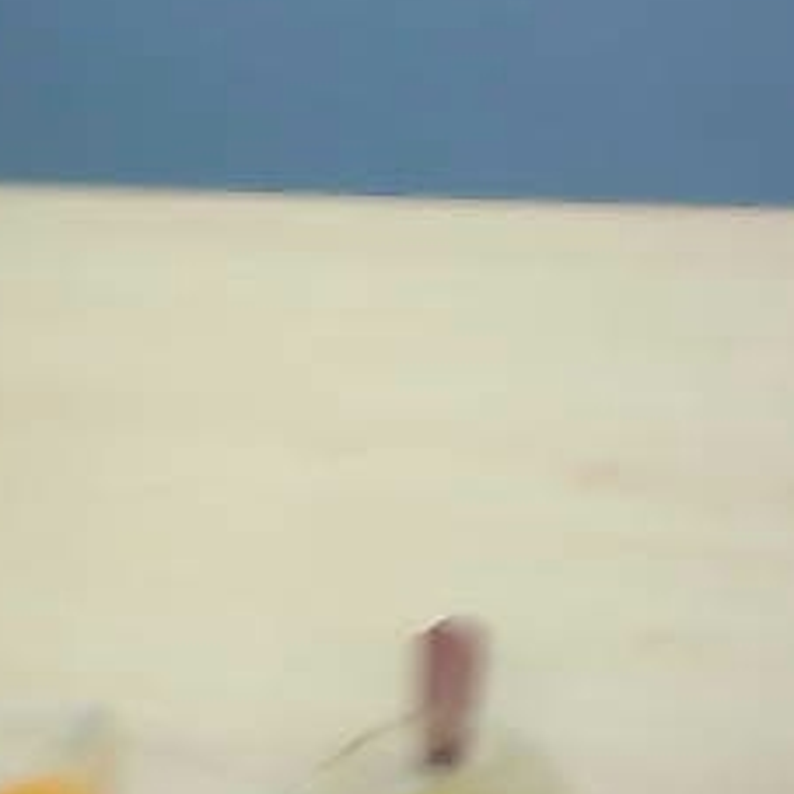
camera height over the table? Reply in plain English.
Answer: The lens's height over the table is 36.1 centimetres.
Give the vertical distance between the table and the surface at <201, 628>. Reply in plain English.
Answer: The surface at <201, 628> is 0.0 centimetres above the table.
